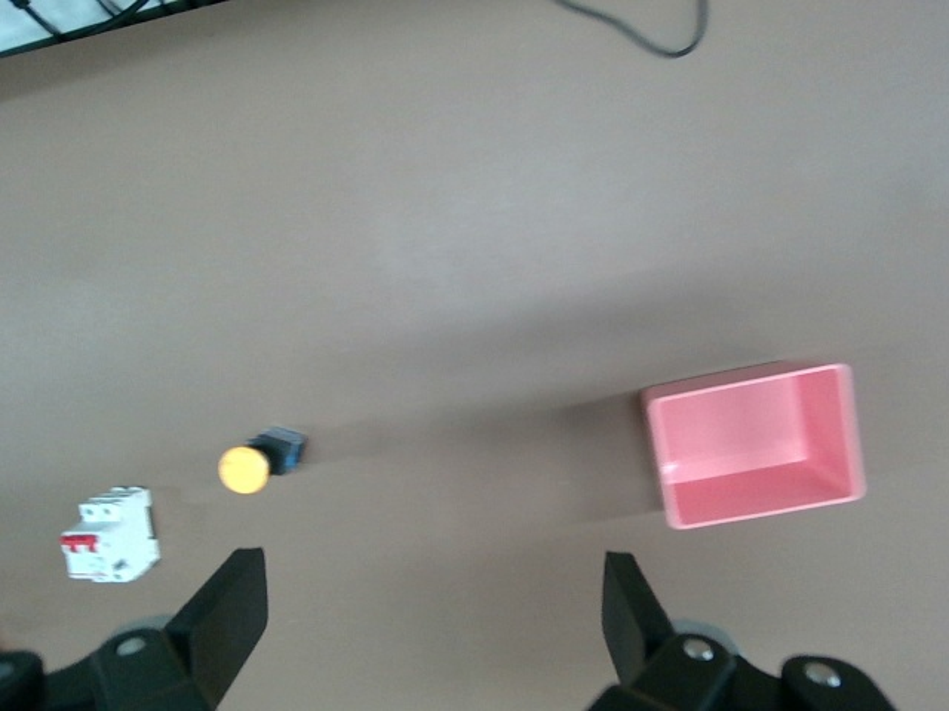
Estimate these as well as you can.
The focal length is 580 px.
<question>What is the distance between the camera and the yellow button at (245,470)?</question>
<answer>0.461 m</answer>
<question>left or right for the yellow button at (245,470)</question>
<answer>Left</answer>
